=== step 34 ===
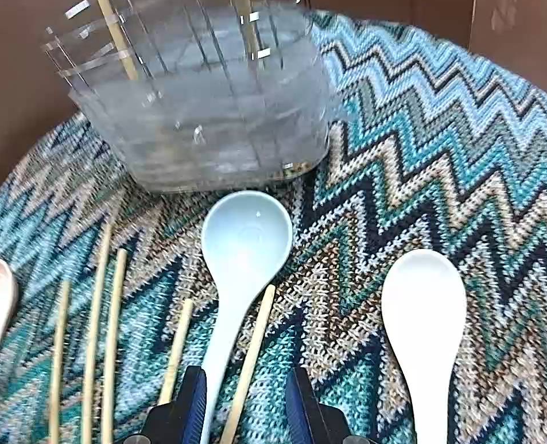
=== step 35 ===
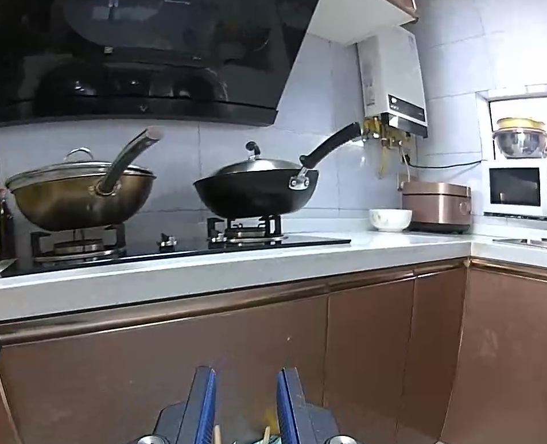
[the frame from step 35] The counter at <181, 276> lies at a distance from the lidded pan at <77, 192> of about 10.8 in.
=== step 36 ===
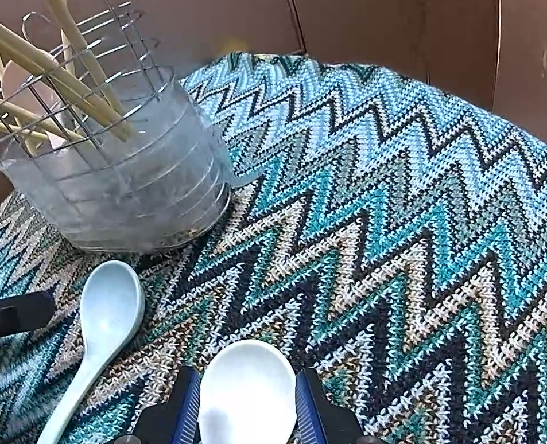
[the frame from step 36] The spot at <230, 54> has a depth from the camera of 17.5 in.
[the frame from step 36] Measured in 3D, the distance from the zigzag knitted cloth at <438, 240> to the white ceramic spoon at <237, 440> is 5.8 in.
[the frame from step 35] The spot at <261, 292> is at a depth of 22.4 in.
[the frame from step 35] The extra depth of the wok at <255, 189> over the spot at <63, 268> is 12.4 in.
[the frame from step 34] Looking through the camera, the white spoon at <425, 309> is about 6.5 in away.
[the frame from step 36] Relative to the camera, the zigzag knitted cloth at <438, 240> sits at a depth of 7.3 in.
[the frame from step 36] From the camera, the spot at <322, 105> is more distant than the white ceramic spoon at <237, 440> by 6.9 in.
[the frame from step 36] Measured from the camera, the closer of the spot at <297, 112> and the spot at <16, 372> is the spot at <16, 372>.
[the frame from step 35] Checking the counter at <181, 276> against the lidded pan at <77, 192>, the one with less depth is the counter.
